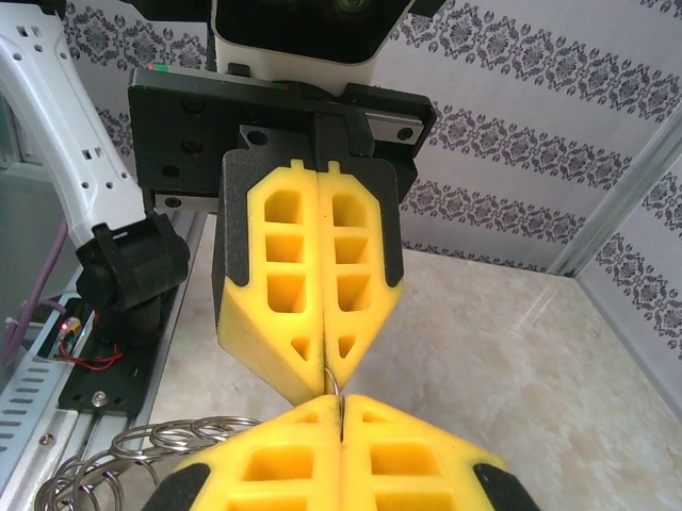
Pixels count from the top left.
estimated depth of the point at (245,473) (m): 0.066
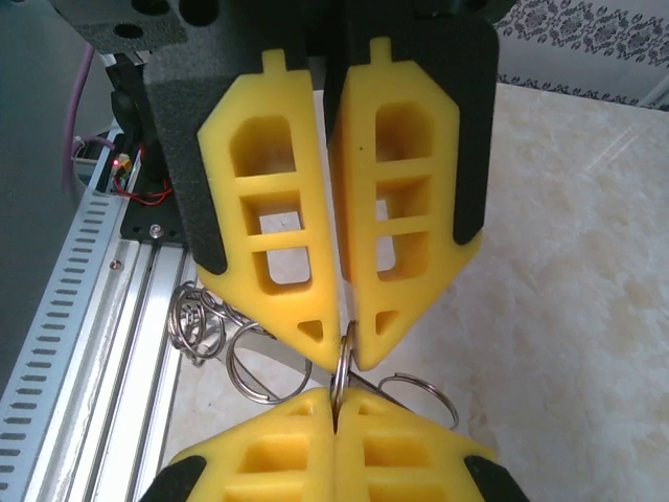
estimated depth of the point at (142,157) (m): 0.418
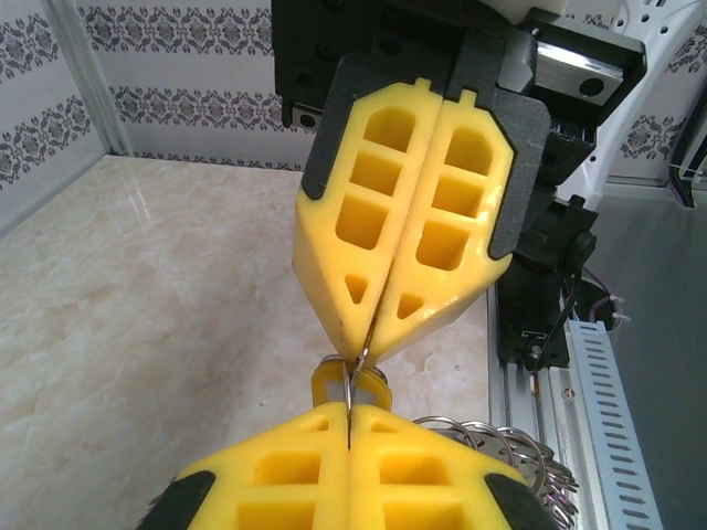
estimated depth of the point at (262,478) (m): 0.072
